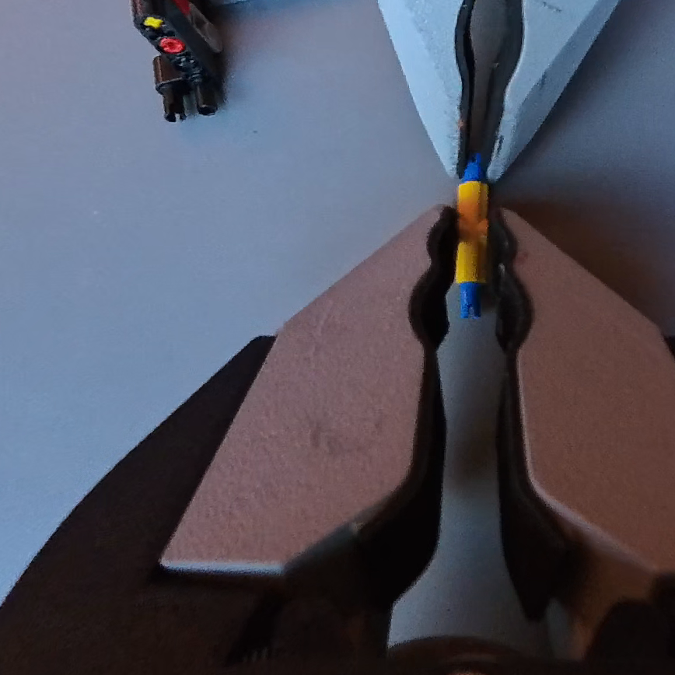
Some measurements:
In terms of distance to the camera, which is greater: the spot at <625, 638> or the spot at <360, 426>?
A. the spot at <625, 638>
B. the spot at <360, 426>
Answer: B
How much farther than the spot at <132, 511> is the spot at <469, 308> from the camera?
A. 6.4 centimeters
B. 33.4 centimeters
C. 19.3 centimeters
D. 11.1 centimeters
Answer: A
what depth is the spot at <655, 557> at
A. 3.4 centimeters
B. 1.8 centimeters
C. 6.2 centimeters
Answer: C
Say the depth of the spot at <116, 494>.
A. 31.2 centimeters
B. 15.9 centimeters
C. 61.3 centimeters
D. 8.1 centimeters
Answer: D
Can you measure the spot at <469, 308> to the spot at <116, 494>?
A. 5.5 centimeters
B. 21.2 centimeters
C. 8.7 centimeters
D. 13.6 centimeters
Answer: C
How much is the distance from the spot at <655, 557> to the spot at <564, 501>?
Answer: 1.1 centimeters
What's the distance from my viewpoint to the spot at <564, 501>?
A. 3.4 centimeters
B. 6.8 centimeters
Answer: B
